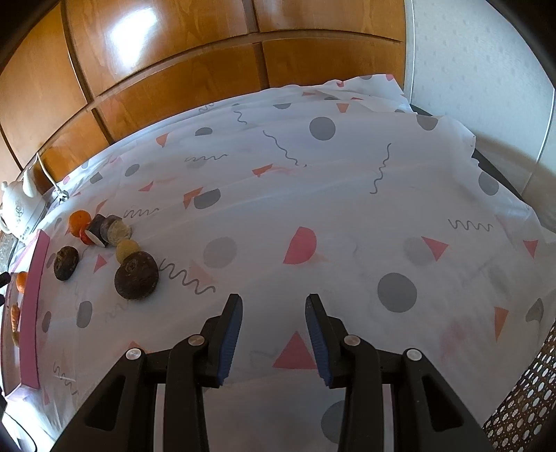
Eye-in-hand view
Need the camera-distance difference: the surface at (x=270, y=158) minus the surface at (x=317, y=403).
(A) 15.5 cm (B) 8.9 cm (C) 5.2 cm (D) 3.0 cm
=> (A) 15.5 cm
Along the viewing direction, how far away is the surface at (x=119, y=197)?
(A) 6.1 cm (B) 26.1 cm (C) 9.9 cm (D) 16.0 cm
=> (B) 26.1 cm
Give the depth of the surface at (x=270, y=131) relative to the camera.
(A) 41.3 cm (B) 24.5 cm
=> (B) 24.5 cm
